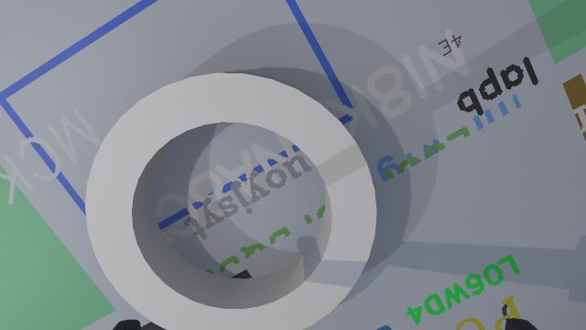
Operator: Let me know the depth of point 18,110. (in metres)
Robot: 0.166 metres, roughly.
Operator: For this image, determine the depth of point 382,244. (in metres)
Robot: It's about 0.185 metres away.
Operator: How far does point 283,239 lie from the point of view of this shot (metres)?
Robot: 0.183 metres.
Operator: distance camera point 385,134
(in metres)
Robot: Looks like 0.172 metres.
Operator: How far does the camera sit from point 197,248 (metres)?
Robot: The camera is 0.183 metres from point 197,248.
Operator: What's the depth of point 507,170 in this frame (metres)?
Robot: Around 0.177 metres.
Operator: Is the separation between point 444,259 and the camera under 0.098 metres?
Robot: no
